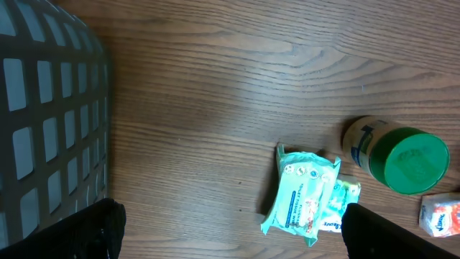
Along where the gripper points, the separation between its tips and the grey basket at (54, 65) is 7.1cm.
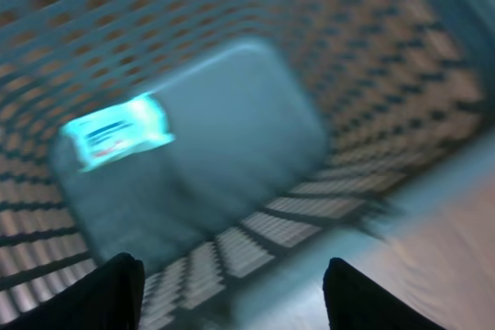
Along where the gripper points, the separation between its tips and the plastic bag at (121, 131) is 29.5cm.
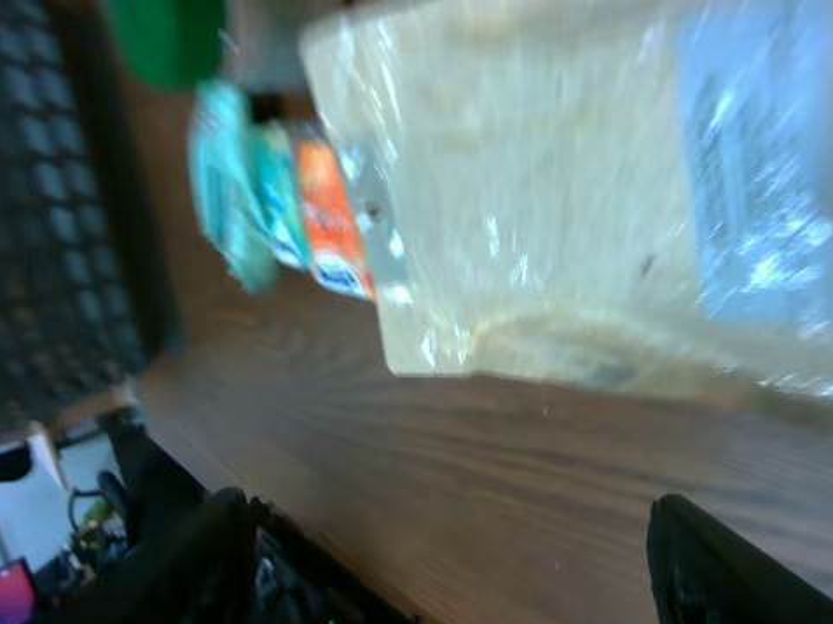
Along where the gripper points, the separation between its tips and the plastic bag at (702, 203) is 8.9cm.
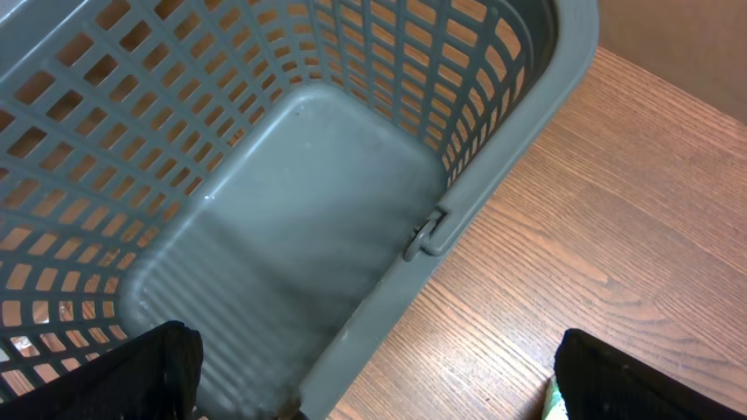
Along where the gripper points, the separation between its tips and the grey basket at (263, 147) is 36.7cm.
